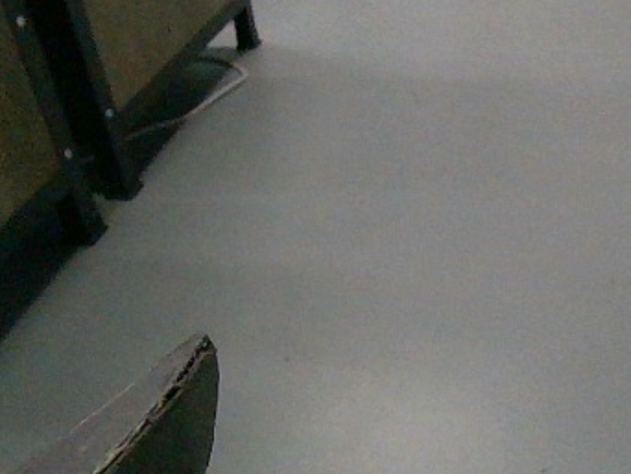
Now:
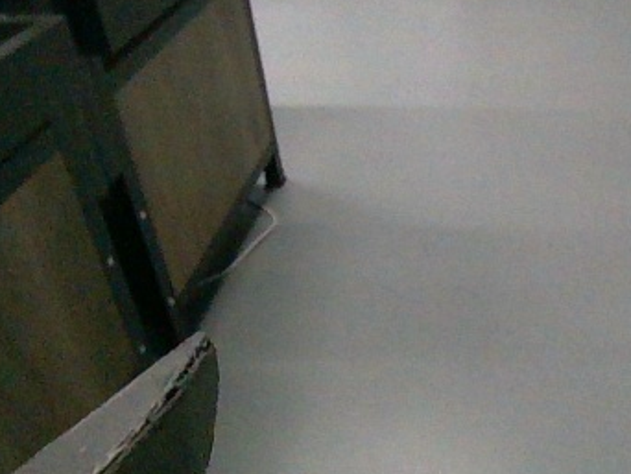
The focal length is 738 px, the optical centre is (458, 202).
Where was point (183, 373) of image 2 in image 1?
on the gripper
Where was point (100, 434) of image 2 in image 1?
on the gripper
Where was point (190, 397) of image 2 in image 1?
on the gripper
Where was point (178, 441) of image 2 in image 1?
on the gripper
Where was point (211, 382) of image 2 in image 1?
on the gripper
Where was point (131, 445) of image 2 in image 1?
on the gripper
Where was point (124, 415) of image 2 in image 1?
on the gripper
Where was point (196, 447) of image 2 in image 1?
on the gripper
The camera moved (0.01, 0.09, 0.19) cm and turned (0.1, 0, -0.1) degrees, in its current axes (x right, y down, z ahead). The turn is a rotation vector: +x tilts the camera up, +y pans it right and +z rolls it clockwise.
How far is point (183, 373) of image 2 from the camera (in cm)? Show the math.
In image 1: it moves with the camera, so can't triangulate
Estimated depth ≈ 8.8 cm
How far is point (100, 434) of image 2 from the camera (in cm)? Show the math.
In image 1: it moves with the camera, so can't triangulate
Estimated depth ≈ 7.7 cm
